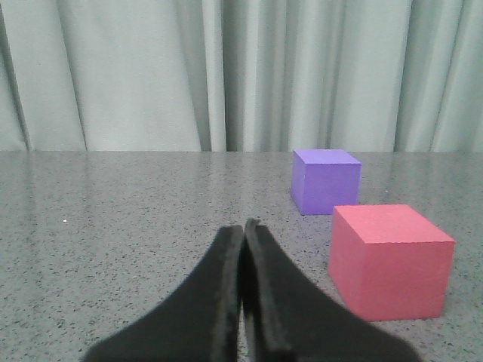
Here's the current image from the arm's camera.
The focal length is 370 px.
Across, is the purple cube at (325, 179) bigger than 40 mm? Yep.
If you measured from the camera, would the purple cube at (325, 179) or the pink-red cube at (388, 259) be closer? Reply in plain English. Of the purple cube at (325, 179) and the pink-red cube at (388, 259), the shallower in depth is the pink-red cube.
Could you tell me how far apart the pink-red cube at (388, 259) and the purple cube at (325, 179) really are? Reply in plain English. The distance of the pink-red cube at (388, 259) from the purple cube at (325, 179) is about 16.8 cm.
